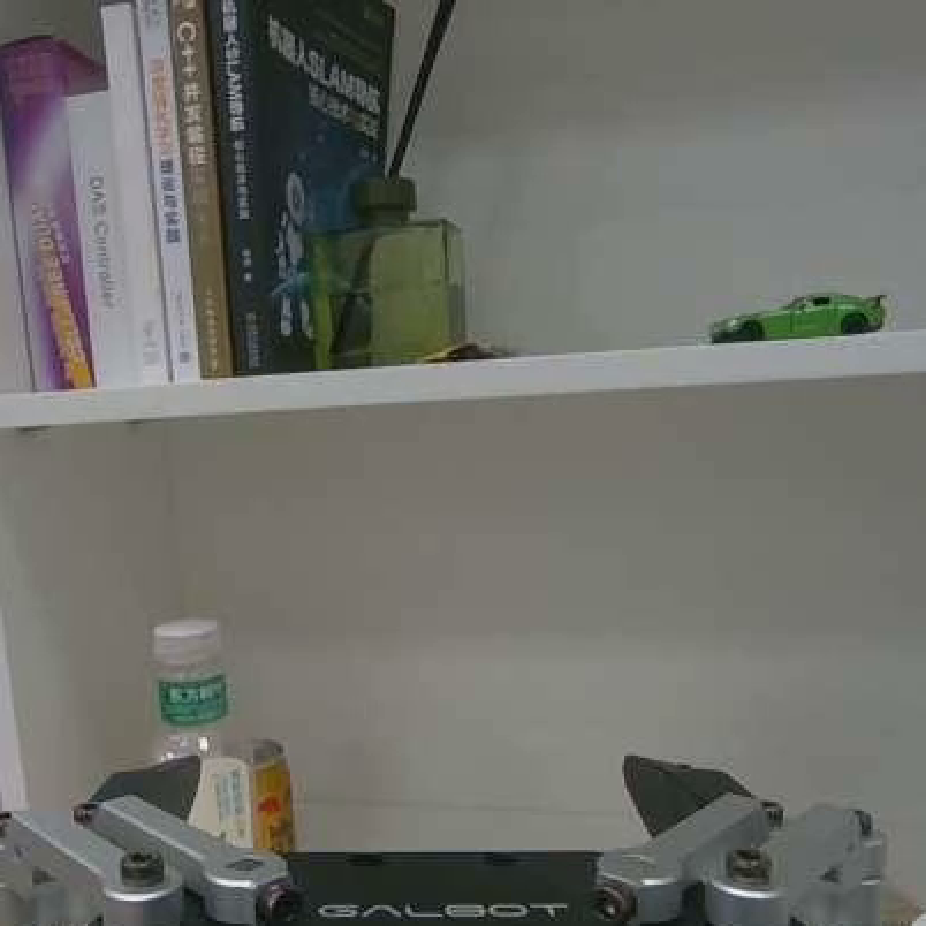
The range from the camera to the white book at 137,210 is 52 cm.
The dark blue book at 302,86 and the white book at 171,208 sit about 12 cm from each other.
